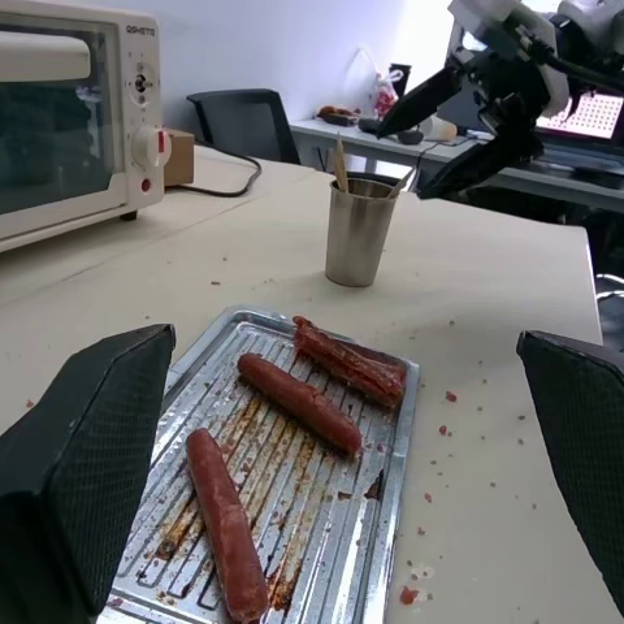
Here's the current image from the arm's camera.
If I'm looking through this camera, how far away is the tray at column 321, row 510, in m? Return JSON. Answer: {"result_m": 0.237}
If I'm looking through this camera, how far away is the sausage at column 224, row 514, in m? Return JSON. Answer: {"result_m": 0.210}
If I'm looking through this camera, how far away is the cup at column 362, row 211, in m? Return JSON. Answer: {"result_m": 0.419}
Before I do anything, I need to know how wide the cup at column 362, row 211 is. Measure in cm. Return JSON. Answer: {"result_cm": 5.0}
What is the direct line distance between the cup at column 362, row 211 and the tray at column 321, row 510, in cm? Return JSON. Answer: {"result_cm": 25.5}
